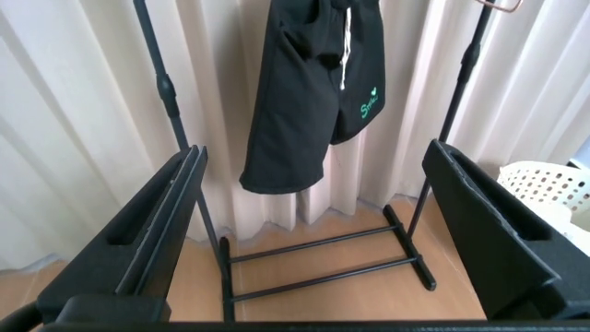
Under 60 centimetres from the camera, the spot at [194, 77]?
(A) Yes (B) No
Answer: B
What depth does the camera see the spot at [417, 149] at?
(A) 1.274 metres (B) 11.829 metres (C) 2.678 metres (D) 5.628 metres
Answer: A
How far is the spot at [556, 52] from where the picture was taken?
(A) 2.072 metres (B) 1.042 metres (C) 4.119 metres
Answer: B
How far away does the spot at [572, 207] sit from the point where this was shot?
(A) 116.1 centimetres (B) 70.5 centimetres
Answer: A
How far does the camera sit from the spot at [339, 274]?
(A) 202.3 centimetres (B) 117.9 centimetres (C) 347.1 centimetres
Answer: B
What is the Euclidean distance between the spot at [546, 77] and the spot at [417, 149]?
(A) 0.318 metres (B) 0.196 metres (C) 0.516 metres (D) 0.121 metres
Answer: C
